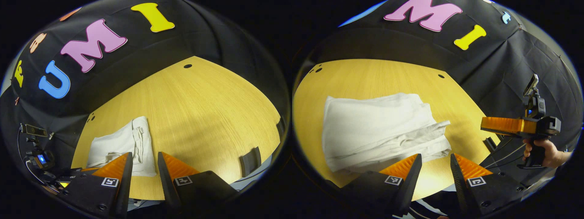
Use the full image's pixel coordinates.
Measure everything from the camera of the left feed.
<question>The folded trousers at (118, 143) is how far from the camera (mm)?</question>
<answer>Depth: 347 millimeters.</answer>
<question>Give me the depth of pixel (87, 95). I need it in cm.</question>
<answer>69.9 centimeters.</answer>
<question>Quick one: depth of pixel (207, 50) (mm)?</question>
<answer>It's about 491 millimeters away.</answer>
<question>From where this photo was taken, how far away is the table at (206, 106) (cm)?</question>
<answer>27.9 centimeters or so.</answer>
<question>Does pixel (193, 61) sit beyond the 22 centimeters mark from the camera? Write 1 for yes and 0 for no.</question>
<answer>1</answer>
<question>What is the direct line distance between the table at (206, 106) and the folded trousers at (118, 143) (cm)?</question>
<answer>I get 35.1 centimeters.</answer>
